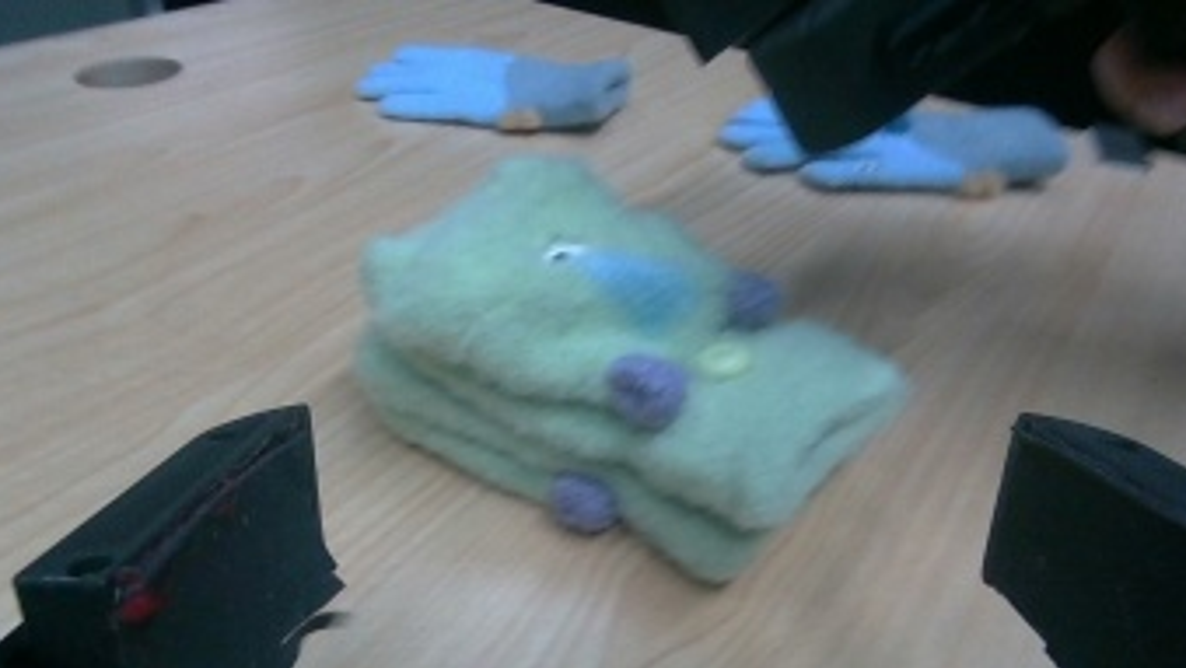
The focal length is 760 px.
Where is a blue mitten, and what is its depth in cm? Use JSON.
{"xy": [488, 89], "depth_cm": 35.2}
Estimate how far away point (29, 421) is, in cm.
19.2
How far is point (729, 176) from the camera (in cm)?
31.3
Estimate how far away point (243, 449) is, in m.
0.082
